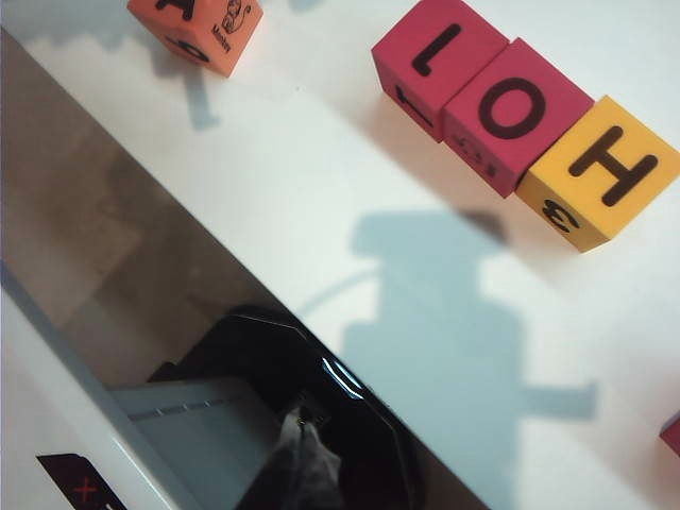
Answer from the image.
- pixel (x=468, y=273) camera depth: 28.3 centimeters.
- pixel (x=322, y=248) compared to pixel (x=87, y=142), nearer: Pixel (x=322, y=248).
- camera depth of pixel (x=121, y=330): 114.8 centimeters.
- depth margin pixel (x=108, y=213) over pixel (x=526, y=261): 90.6 centimeters.
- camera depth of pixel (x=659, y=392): 25.7 centimeters.
